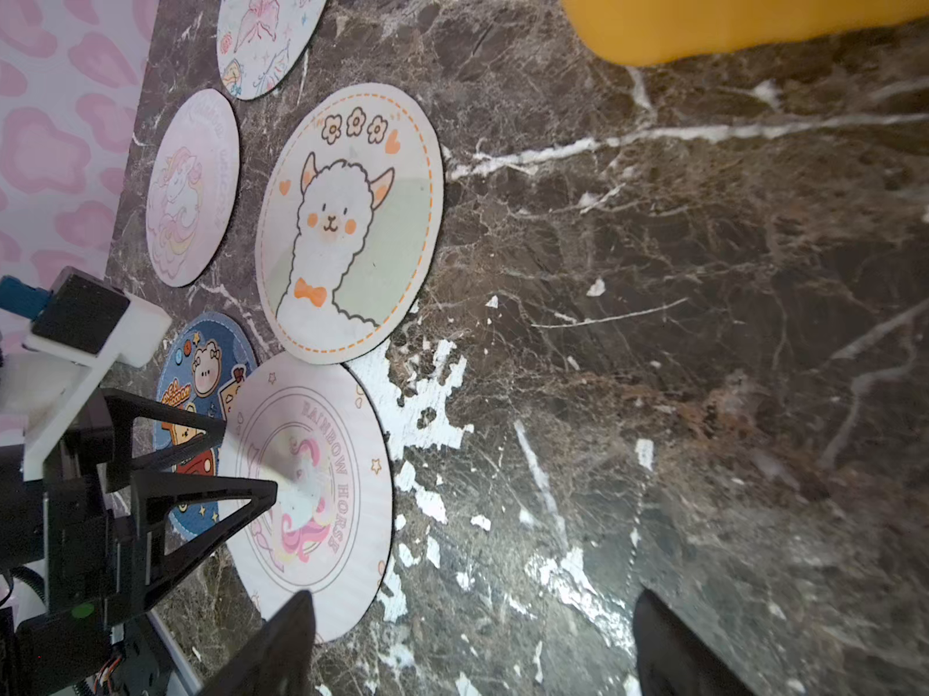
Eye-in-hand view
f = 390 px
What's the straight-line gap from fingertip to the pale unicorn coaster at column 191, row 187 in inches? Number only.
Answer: 17.1
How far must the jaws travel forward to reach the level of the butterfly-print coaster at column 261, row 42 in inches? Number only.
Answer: 13.3
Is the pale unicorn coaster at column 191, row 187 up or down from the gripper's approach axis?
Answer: up
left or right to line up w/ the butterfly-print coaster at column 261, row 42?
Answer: left
